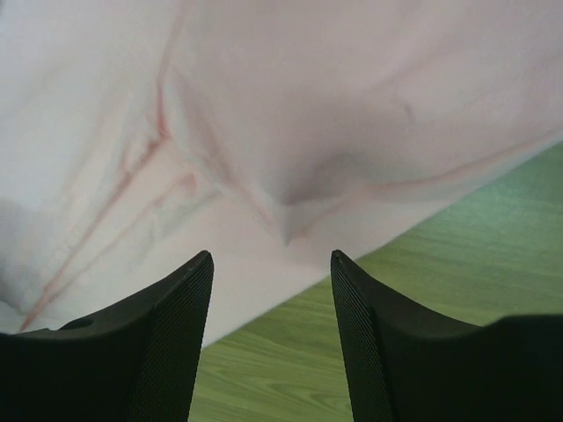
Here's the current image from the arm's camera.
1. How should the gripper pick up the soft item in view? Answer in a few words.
Pinch a raised fold gently
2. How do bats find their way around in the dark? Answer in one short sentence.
Many bats make high-pitched calls and listen for the echoes.
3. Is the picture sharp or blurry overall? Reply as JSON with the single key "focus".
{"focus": "blurry"}
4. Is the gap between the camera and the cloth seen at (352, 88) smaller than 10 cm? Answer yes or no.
no
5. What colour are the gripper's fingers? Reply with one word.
Black
